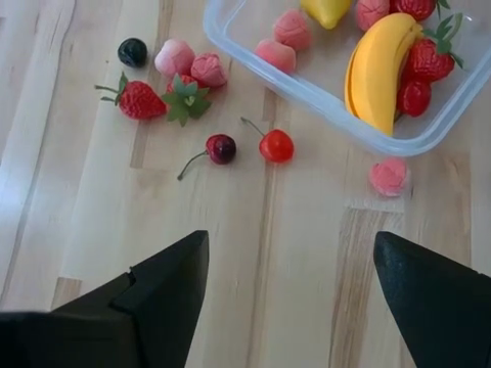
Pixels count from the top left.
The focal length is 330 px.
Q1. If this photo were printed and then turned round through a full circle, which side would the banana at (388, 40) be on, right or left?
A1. Right.

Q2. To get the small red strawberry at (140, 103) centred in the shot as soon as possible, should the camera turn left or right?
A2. Left.

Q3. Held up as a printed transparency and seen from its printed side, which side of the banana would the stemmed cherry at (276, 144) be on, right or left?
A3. Left.

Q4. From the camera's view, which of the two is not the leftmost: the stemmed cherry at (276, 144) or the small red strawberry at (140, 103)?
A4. The stemmed cherry.

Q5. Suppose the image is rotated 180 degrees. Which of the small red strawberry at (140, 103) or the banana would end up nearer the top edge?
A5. The small red strawberry.

